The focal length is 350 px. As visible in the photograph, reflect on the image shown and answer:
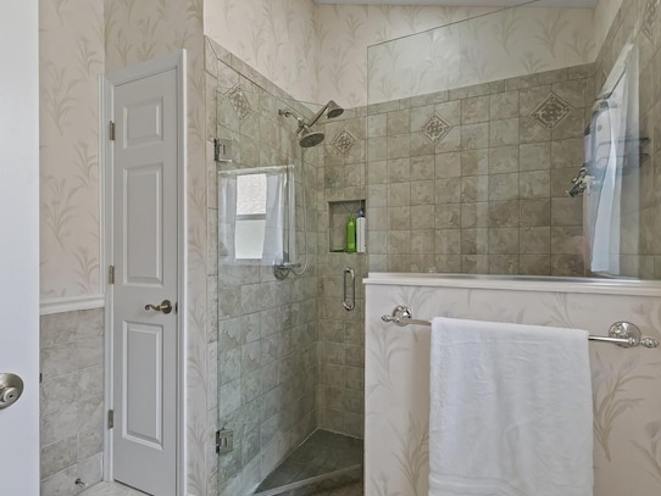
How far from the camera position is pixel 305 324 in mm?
2227

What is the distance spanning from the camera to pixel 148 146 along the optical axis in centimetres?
179

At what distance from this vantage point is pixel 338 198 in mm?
2276

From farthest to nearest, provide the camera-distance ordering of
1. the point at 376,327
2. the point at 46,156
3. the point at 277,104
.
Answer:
the point at 277,104, the point at 46,156, the point at 376,327

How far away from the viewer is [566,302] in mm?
1011

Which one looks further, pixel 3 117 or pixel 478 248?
pixel 478 248

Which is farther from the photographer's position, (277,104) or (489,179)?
(277,104)

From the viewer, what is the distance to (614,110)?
123 cm

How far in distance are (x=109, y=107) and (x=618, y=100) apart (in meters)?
2.29

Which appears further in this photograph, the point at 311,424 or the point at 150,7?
the point at 311,424

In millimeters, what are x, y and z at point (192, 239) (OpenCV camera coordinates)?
(-640, -36, 1654)

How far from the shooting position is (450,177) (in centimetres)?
153

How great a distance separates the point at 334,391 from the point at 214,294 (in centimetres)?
115

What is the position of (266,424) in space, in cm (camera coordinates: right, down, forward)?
(-35, 98, 190)

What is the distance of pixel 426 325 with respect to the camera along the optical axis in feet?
3.88

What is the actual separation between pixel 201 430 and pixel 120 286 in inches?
33.8

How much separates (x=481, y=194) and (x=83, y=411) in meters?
2.18

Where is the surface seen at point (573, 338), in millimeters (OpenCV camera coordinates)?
(677, 252, 939)

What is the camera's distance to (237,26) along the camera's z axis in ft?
6.01

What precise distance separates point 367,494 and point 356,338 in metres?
1.04

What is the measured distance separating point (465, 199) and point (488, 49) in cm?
65

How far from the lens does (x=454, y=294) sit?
116 cm

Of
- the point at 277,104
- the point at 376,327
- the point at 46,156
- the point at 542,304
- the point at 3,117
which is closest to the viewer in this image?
the point at 3,117
